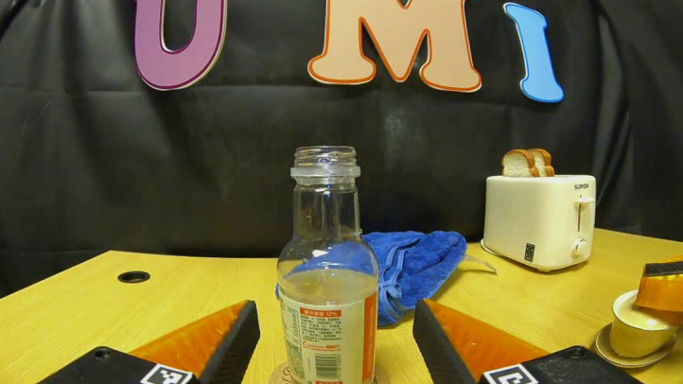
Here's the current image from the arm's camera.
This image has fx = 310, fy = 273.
**Question:** depth of pixel (195, 224)
Answer in millimetres. Just the number.
**Answer:** 469

**Question:** Tell me the distance from the viewpoint to pixel (473, 235). Answer in millimetres. Just the number.
**Answer:** 559

**Question:** Pixel (566, 247) is it farther from camera than pixel (191, 235)? (yes/no)
**Answer:** no

**Question:** Estimate how far from the lens pixel (411, 221) is. Answer in millimetres. Just the number.
**Answer:** 533

**Question:** Depth estimate for pixel (363, 42), please. Answer in millimetres. Just the number.
**Answer:** 465

**Question:** Checking: how far is pixel (478, 47) from my camera right now? Answer in millimetres. Just the number.
**Answer:** 502

